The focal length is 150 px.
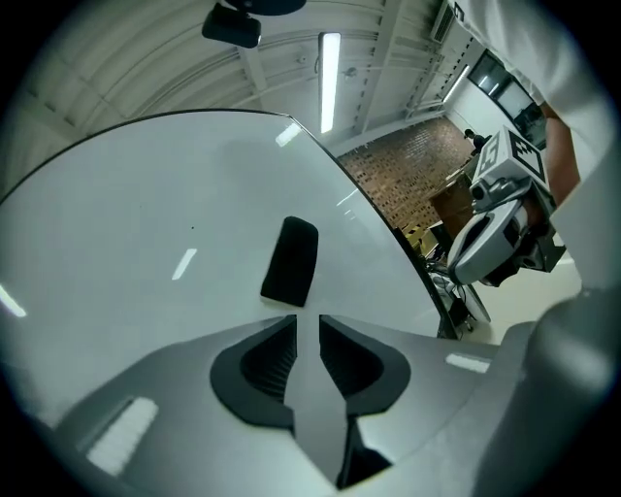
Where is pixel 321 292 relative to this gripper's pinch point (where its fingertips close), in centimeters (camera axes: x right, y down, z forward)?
(0.7, 1.1, 8.8)

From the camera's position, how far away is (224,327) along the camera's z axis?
12.8 cm

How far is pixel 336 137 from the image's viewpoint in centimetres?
243.2

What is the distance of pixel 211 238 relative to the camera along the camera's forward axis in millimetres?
161

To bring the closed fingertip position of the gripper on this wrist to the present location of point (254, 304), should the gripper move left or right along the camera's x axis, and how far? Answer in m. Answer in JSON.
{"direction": "left", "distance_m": 0.072}

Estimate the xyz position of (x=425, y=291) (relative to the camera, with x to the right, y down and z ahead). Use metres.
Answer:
(0.334, 0.132, 0.353)

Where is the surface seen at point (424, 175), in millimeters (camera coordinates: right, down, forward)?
(2224, -1401, 2270)

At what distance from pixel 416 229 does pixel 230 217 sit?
87.17 inches

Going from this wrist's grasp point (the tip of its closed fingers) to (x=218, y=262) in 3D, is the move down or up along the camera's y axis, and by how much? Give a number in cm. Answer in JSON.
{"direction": "up", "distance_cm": 3.5}

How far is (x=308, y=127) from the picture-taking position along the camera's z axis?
191.0 centimetres

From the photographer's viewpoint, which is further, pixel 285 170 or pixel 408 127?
pixel 408 127

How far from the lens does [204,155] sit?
209mm

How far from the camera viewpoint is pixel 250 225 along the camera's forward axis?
19.4cm

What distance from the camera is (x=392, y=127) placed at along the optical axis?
2441 millimetres

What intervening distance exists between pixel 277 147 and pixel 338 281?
341 millimetres

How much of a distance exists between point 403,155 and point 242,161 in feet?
10.847

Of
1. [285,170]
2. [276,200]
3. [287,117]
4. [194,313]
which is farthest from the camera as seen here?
[287,117]

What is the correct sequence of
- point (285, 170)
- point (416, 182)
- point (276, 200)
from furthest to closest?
point (416, 182), point (285, 170), point (276, 200)

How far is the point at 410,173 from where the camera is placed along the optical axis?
228.3cm

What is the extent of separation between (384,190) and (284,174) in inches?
98.37

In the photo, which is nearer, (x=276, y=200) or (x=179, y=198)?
(x=179, y=198)

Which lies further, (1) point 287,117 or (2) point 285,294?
(1) point 287,117

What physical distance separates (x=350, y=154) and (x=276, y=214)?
9.242 ft

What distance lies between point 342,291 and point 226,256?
6.58 inches

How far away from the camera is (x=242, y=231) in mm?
185

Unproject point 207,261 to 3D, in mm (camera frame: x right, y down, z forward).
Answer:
(-120, 18, 148)

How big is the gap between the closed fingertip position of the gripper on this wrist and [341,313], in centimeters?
10.2
